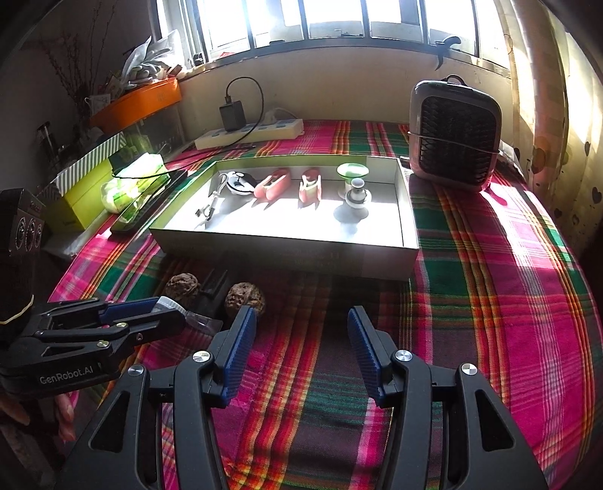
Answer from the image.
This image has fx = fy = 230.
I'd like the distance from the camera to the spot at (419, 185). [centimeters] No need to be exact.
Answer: 25 centimeters
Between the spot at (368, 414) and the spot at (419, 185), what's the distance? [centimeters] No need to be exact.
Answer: 26 centimeters
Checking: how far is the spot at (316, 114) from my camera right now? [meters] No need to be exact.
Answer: 0.50 meters
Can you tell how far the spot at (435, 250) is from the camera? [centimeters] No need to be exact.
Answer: 18 centimeters
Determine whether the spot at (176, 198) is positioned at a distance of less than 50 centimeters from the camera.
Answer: yes
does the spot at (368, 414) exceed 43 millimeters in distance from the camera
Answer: yes
